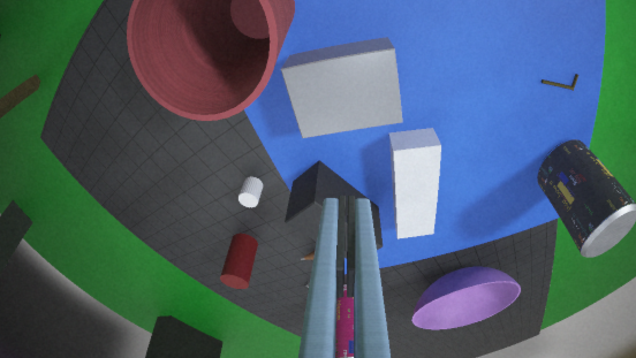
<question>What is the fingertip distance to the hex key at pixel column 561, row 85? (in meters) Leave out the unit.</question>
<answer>0.241</answer>
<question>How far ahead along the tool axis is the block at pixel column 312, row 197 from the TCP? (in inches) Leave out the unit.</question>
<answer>3.6</answer>
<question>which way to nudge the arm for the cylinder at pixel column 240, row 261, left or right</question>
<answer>left</answer>
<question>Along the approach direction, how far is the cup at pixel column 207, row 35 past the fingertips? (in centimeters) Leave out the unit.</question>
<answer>10.0</answer>
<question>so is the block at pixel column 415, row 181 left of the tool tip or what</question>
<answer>No</answer>
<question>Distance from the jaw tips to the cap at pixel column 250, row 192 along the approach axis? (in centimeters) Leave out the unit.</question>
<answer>11.7</answer>
